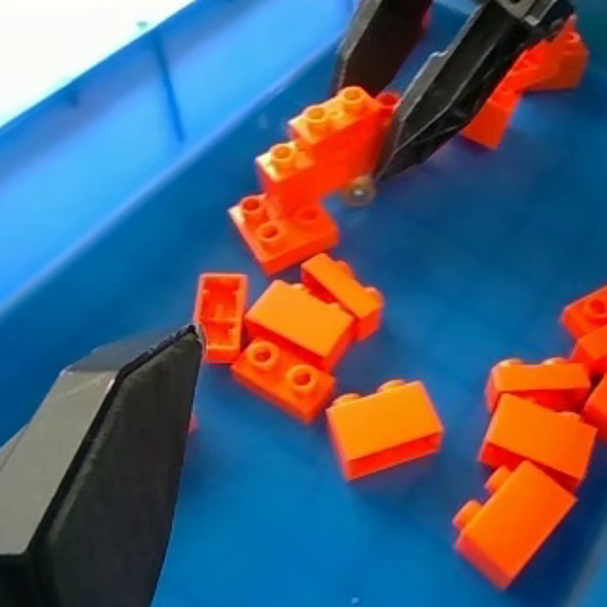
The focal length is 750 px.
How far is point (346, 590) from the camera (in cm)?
20.1
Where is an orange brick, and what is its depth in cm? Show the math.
Location: (388, 428)
Edge pixels: (332, 443), (433, 409)
Span in the image = sqrt((433 - 332)^2 + (443 - 409)^2) = 107 px
Physical span ≈ 3.0 cm
Depth = focal length * physical span / span in the image = 750 * 3.0 / 107 = 21.0 cm
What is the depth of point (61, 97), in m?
0.23
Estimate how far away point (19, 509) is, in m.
0.06
